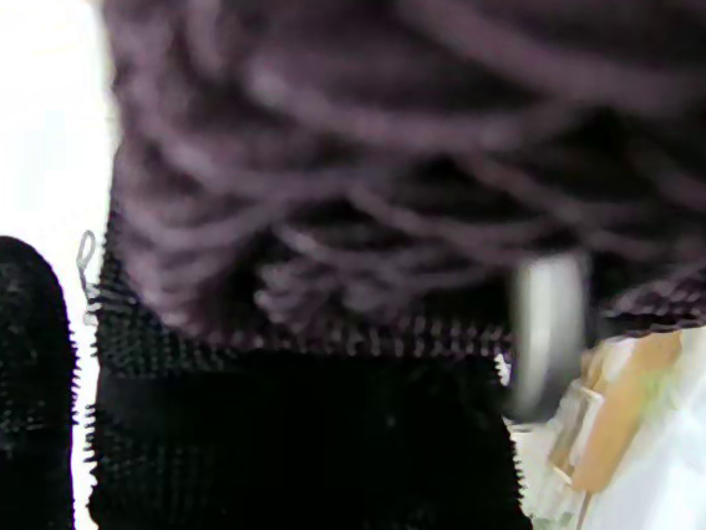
### Is the camera closer to point <151, 413> than to point <37, 211>?
[A] Yes
[B] No
[A] Yes

### Estimate how far from the lens point <31, 508> is.
[A] 3 centimeters
[B] 9 centimeters
[C] 18 centimeters
[D] 5 centimeters
[B] 9 centimeters

### How far off is point <39, 62> from whoever took this picture?
[A] 22 centimeters
[B] 79 centimeters
[C] 41 centimeters
[D] 153 centimeters
[C] 41 centimeters

### Depth reading at point <643, 529>?
[A] 228 centimeters
[B] 123 centimeters
[B] 123 centimeters

### Which object lies further away from the lens, point <82, 232> or point <589, 442>?
[A] point <589, 442>
[B] point <82, 232>
[A] point <589, 442>

